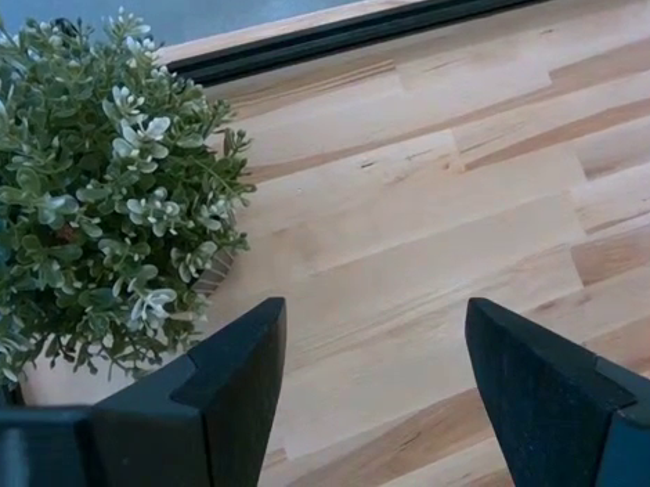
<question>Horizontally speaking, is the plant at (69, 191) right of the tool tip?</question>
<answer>No.</answer>
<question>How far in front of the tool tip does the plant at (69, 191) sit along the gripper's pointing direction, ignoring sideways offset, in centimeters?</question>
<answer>6.5 centimeters ahead.</answer>
